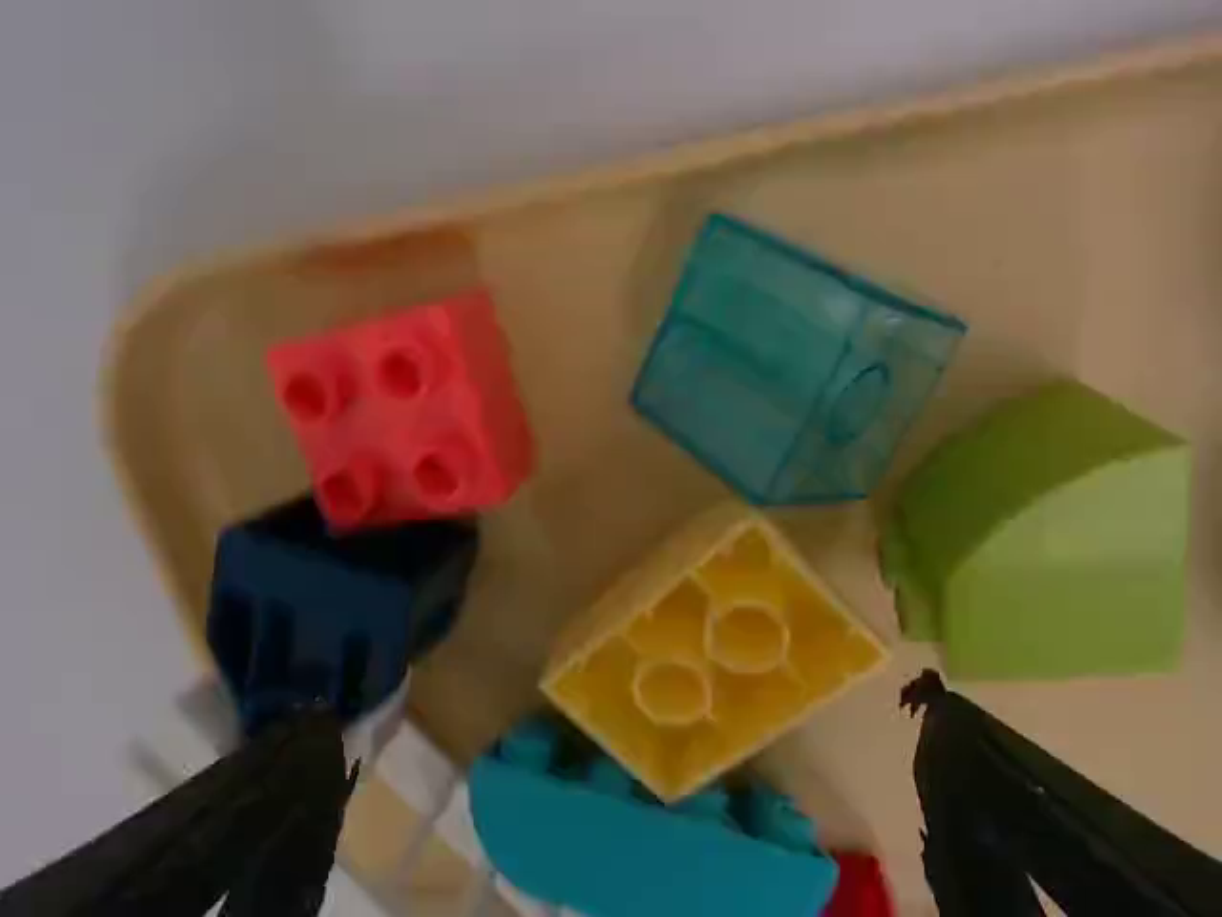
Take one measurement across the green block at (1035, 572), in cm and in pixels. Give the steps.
True size ≈ 4.5 cm
Endpoints: (1035, 392), (1035, 679)
Size in pixels = 679 − 392 = 287 px
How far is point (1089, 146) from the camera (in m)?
0.110
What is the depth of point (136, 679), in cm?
18.4
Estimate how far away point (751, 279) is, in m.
0.108
